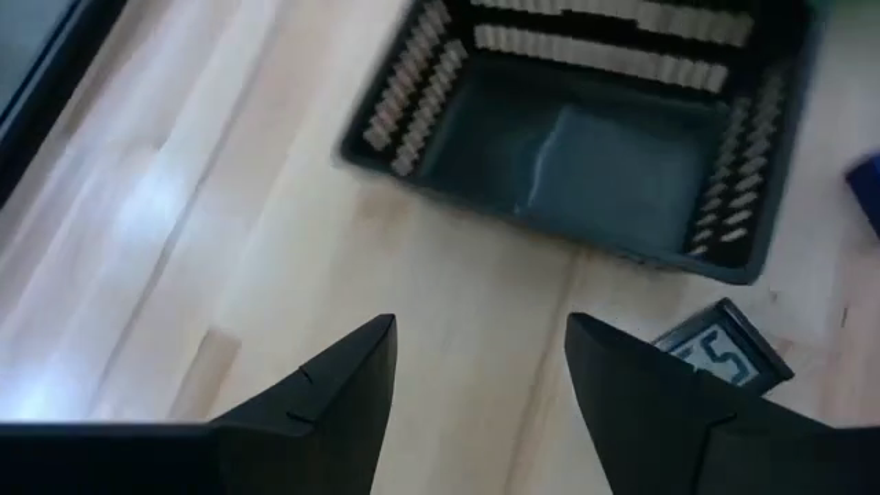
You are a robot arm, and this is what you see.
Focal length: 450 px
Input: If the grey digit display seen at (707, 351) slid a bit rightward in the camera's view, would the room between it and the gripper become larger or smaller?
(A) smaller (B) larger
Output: (B) larger
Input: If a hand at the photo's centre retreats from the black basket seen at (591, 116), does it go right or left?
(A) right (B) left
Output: (B) left
